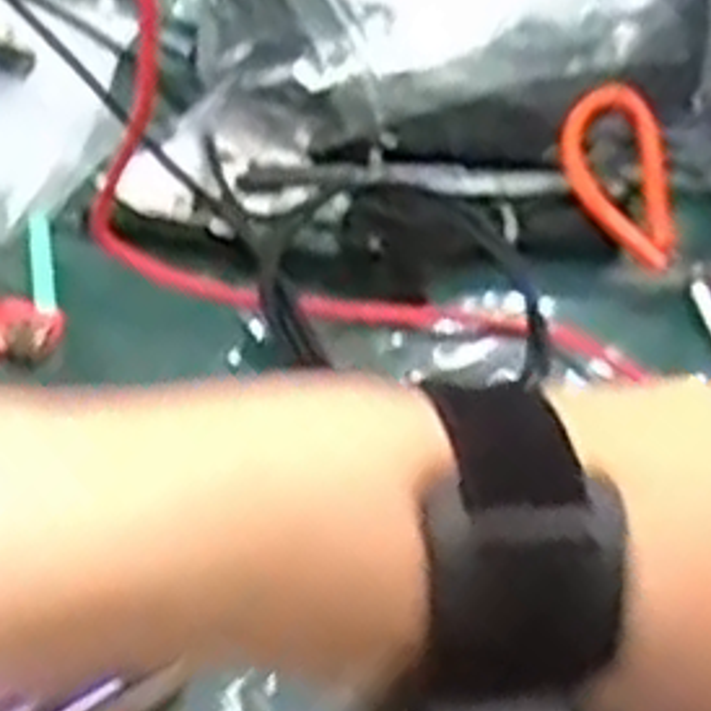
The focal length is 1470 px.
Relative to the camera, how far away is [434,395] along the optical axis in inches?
9.54

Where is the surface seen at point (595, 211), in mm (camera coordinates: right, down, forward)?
(87, -52, 553)

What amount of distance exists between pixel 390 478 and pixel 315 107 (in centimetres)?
37.2

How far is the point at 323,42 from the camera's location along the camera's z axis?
0.571 meters

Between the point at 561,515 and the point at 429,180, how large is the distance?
353 mm

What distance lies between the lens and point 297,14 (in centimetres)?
58.6

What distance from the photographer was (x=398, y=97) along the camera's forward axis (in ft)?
1.872

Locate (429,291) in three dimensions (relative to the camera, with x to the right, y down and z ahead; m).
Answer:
(0.026, -0.023, 0.539)

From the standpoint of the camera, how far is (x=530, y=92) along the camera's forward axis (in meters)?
0.576

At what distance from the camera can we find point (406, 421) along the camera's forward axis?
233 millimetres

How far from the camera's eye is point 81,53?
63.8cm

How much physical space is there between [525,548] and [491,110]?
35.5cm

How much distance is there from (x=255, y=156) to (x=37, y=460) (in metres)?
0.391

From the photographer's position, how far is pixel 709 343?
53.1cm

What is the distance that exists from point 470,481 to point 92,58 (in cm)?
44.5

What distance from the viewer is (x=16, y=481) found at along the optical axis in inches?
8.26

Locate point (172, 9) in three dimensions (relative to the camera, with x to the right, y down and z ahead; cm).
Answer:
(-8.3, -15.6, 67.6)
